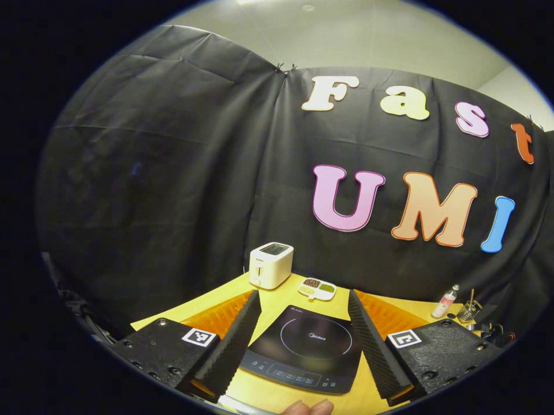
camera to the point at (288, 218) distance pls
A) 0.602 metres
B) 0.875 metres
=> B
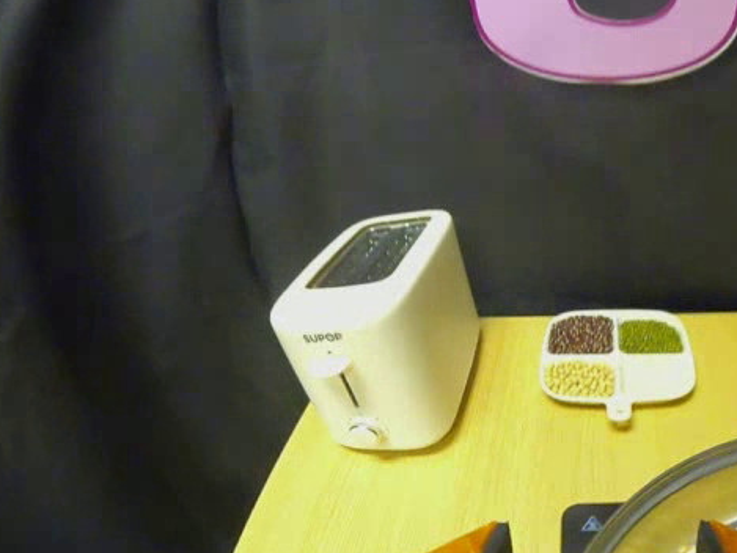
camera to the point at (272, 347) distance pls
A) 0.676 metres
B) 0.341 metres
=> A
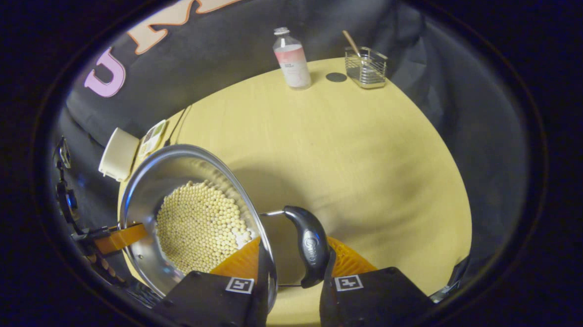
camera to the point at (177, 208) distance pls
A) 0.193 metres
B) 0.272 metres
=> A
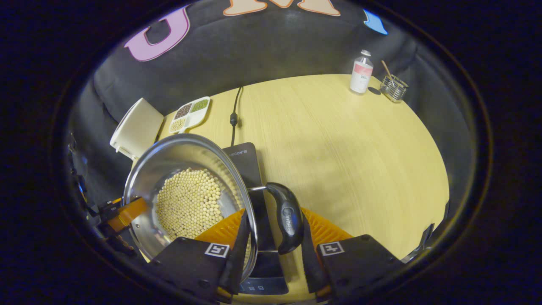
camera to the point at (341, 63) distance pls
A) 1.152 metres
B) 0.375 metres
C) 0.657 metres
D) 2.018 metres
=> B
